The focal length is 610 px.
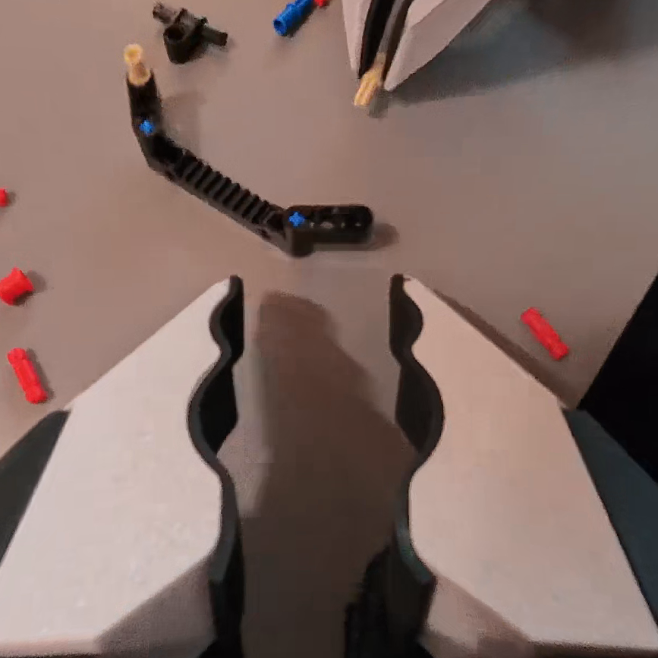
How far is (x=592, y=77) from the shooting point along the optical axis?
0.192 meters

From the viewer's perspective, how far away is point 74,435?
0.287 ft

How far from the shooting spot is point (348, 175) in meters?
0.179

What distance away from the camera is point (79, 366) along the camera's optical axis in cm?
16.0

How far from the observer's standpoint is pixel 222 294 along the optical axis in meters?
0.124

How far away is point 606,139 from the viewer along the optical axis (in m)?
0.185

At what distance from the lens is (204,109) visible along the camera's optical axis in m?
0.184

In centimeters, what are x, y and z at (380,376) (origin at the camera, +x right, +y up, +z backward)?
(1.3, -1.3, -16.2)

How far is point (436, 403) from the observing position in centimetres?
9.5

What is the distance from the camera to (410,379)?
103 mm
